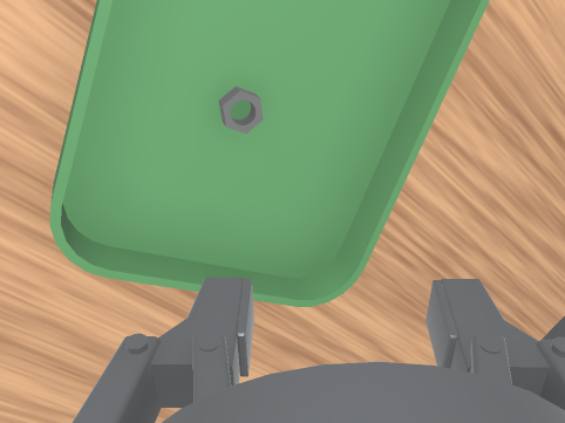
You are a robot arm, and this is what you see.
Operator: Can you tell how much farther the camera is from the point at (298, 328) than from the tray near (320, 87)? Roughly is fine. Reply in plain English.
Robot: by 7cm
Operator: Can you tell how much farther the camera is from the point at (550, 320) than from the point at (250, 70)? Roughly is fine. Reply in plain English.
Robot: by 16cm
Operator: Now find how far the tray near (320, 87) is from the nut near (250, 118). Roughly is fine. Reply in plain English.
Robot: Approximately 4cm.
Operator: What distance is the nut near (250, 118) from the camera at? Roughly is fine. Reply in plain English.
Robot: The depth is 29cm.
